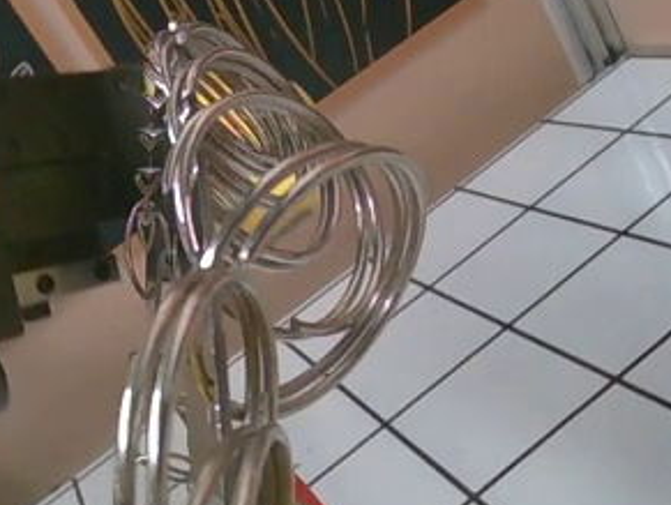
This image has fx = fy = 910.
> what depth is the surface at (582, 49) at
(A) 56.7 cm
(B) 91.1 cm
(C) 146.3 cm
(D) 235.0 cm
(B) 91.1 cm
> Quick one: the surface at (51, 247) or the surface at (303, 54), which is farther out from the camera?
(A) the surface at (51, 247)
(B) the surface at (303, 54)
(B) the surface at (303, 54)
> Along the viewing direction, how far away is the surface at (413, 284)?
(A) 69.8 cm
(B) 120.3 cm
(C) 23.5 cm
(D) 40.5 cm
(A) 69.8 cm
